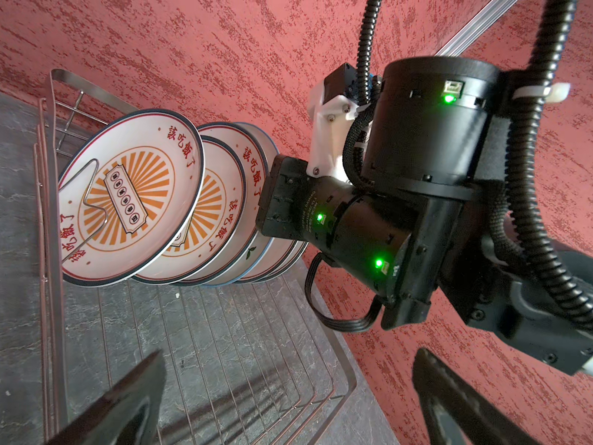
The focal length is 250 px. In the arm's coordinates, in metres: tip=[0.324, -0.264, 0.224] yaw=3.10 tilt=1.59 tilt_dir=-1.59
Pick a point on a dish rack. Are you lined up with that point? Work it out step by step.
Dish rack: at (251, 328)
Going straight down, the gripper lands: below the picture
Offset right in the picture ≈ 0.131 m
Offset up in the picture ≈ 0.240 m
Picture right, in the arm's axes = (cos(yaw), sin(yaw)) = (cos(3.10), sin(3.10)) = (-0.999, 0.042)
Picture up, in the arm's axes = (-sin(yaw), cos(yaw)) = (-0.042, -0.999)
Move = offset right × picture right + offset up × picture up = 0.131 × (-0.999, 0.042) + 0.240 × (-0.042, -0.999) = (-0.141, -0.234) m
New position = tip + move = (0.324, -0.264) + (-0.141, -0.234) = (0.183, -0.498) m
Length of the move = √((-0.141)² + (-0.234)²) = 0.273 m
Lined up (within 0.02 m)? 0.273 ≥ 0.02, so no
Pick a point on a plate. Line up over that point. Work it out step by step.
Plate: at (142, 158)
Going straight down, the gripper lands: below the picture
Offset right in the picture ≈ -0.128 m
Offset up in the picture ≈ 0.209 m
Picture right, in the arm's axes = (cos(yaw), sin(yaw)) = (cos(3.10), sin(3.10)) = (-0.999, 0.042)
Picture up, in the arm's axes = (-sin(yaw), cos(yaw)) = (-0.042, -0.999)
Move = offset right × picture right + offset up × picture up = -0.128 × (-0.999, 0.042) + 0.209 × (-0.042, -0.999) = (0.119, -0.214) m
New position = tip + move = (0.324, -0.264) + (0.119, -0.214) = (0.443, -0.478) m
Length of the move = √(0.119² + (-0.214)²) = 0.245 m
Lined up already (within 0.02 m)? 0.245 ≥ 0.02, so no
